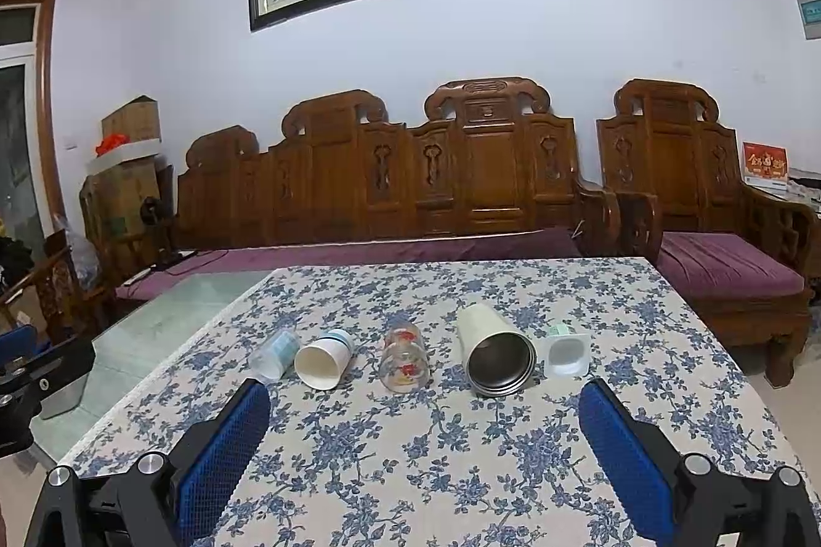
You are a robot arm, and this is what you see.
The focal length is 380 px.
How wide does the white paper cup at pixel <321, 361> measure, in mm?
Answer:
65 millimeters
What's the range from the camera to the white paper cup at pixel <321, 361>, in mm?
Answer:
501 millimeters
